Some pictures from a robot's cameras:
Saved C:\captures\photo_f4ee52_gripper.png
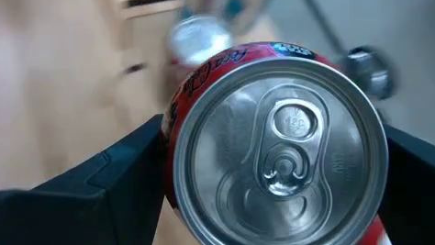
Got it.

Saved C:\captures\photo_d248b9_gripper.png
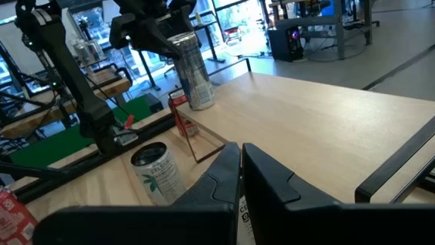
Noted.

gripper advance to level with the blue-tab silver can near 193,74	0.32 meters
